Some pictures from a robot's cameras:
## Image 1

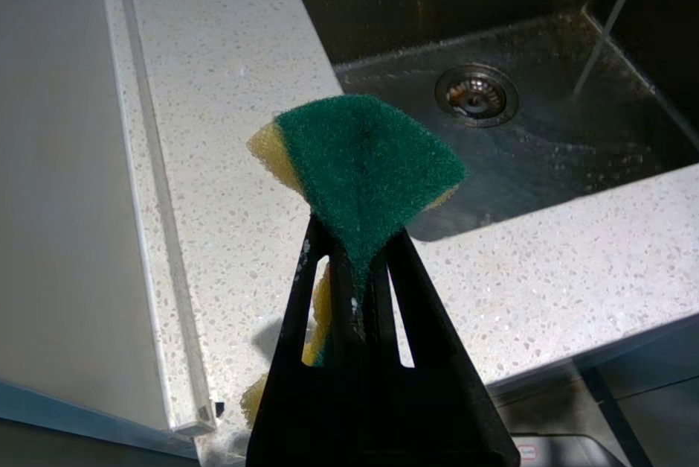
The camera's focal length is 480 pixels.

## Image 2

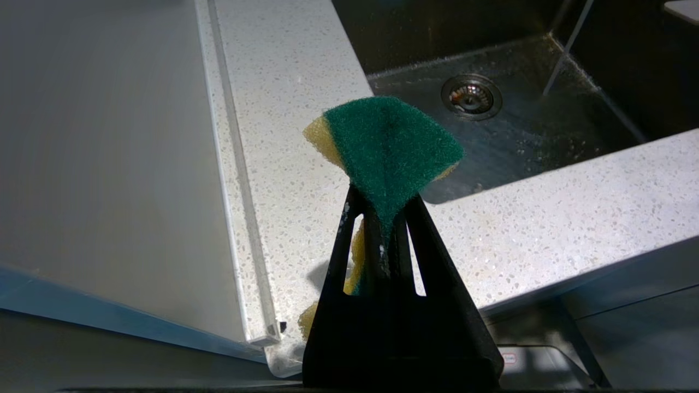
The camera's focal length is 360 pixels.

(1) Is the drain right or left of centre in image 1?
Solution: Right
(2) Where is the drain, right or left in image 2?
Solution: Right
